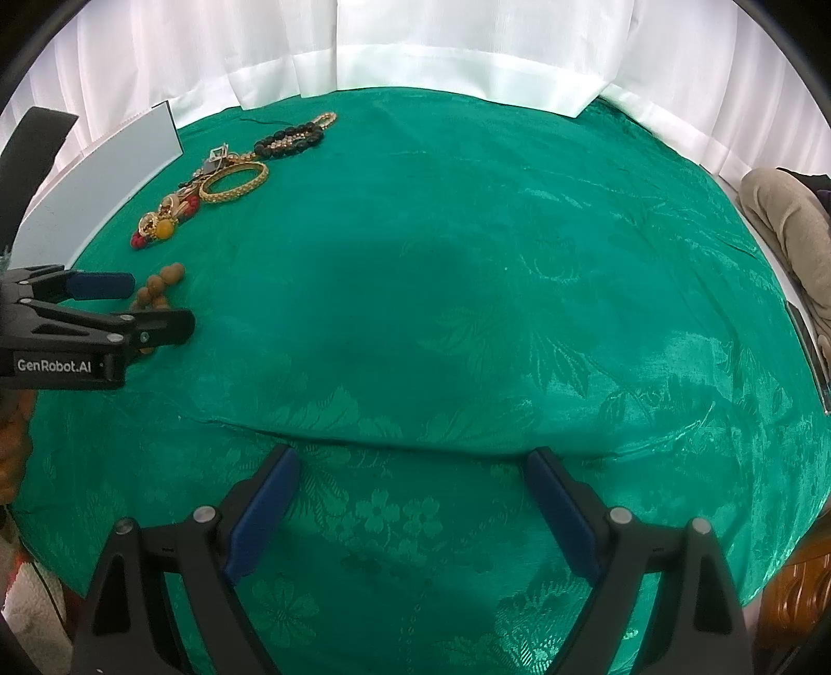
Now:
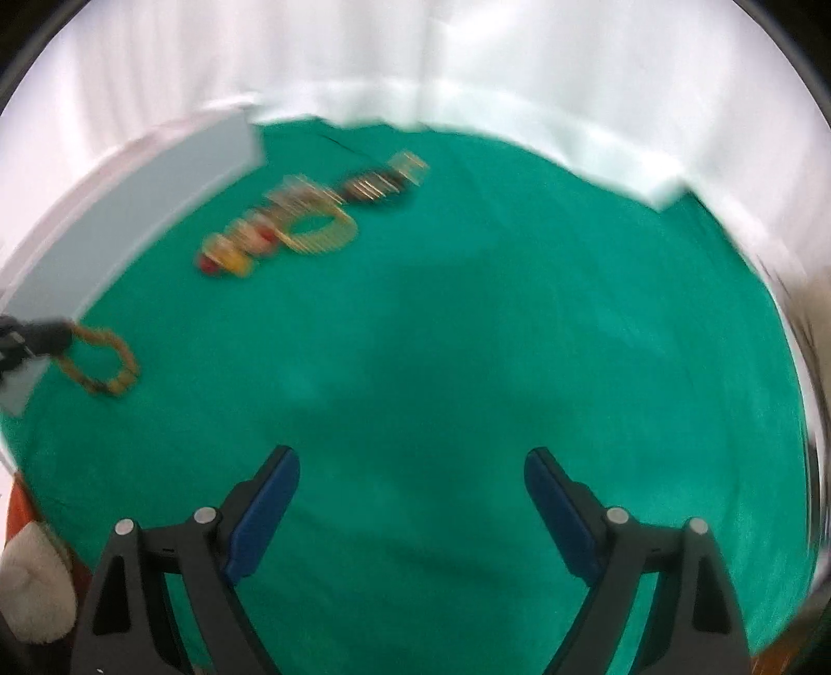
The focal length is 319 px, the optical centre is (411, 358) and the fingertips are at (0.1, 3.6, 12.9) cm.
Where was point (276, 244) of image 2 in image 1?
[197, 203]
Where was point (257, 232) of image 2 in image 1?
[179, 199]
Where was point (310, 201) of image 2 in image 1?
[229, 164]
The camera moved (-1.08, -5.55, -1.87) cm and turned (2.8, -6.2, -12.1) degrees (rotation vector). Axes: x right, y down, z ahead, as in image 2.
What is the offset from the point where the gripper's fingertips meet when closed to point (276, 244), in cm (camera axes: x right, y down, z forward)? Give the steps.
Same point in image 1: (197, 203)
Lens distortion: too large to triangulate
Depth by eye ≈ 24.9 cm
Right of the camera ≈ -11.8 cm
Down from the camera ≈ -10.1 cm
Offset = (right, down, depth) - fingertips = (-11.8, -10.1, 24.9) - (0.1, 3.6, 12.9) = (-11.9, -13.7, 12.0) cm
Between the fingers? no
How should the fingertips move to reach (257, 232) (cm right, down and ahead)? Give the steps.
Same point in image 1: (179, 199)
Lens distortion: too large to triangulate
Depth by eye ≈ 24.9 cm
Right of the camera ≈ -13.9 cm
Down from the camera ≈ -11.5 cm
Offset = (right, down, depth) - fingertips = (-13.9, -11.5, 24.9) - (0.1, 3.6, 12.9) = (-14.0, -15.1, 12.0) cm
Between the fingers? no
